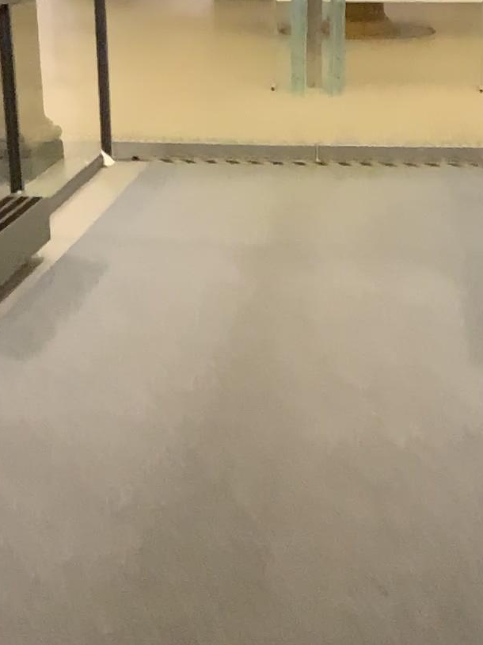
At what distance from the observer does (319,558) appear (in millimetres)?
3184

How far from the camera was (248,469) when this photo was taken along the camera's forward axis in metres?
3.68

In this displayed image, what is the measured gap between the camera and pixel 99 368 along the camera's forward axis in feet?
14.6

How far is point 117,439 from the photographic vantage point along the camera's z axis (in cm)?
389

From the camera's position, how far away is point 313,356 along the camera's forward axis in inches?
178

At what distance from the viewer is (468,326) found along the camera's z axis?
15.7 ft

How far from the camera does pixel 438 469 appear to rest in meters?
3.67

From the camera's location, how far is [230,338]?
15.4 feet
